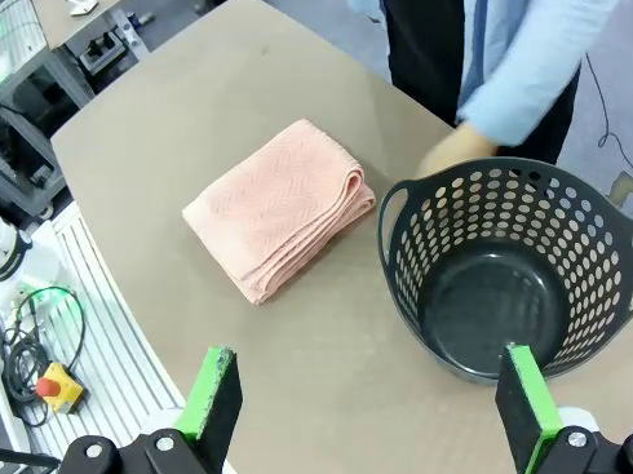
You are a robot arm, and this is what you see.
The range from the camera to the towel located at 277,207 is 676 mm.
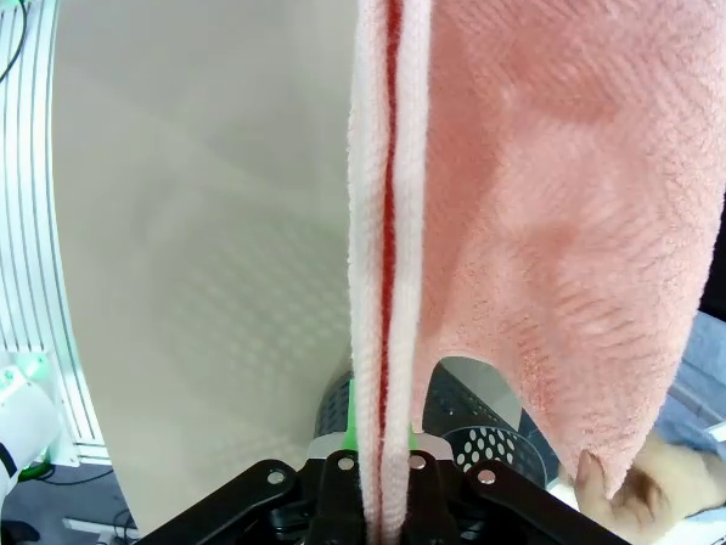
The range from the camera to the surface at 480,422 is 341 mm.
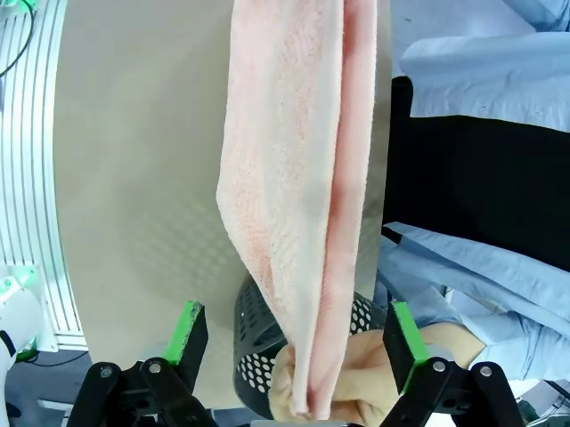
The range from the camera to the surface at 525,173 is 329 mm.
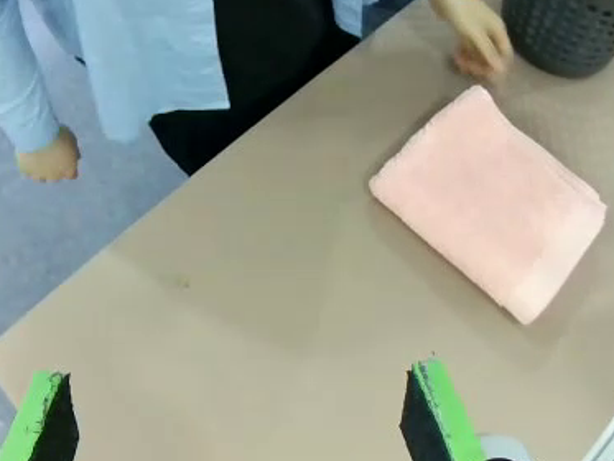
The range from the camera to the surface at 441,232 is 692 mm.
